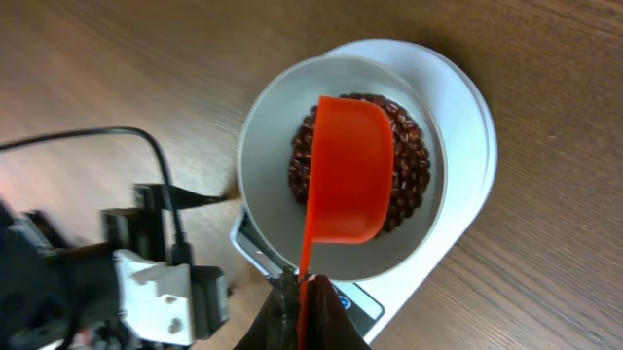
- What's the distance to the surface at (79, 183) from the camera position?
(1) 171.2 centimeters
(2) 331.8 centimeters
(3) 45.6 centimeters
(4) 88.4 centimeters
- (3)
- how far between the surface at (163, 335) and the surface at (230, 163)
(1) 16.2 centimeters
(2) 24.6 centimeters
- (1)
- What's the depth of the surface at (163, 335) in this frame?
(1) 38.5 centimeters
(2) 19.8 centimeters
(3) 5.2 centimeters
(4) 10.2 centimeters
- (2)
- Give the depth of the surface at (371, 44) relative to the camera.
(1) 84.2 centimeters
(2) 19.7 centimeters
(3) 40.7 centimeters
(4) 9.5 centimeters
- (2)
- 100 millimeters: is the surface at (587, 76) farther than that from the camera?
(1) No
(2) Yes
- (2)
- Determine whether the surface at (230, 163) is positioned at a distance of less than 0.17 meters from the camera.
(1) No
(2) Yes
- (1)
